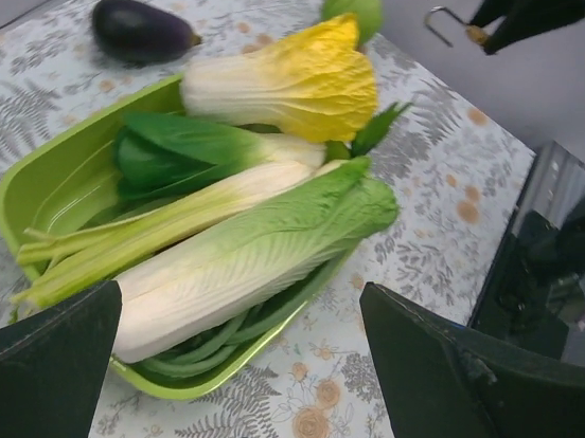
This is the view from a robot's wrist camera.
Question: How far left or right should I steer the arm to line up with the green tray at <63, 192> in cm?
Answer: 19.3 centimeters left.

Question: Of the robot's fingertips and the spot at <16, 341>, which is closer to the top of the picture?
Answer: The robot's fingertips.

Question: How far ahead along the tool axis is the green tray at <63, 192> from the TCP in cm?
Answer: About 23.9 centimeters.

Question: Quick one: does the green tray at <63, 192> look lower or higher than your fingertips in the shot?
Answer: Higher.

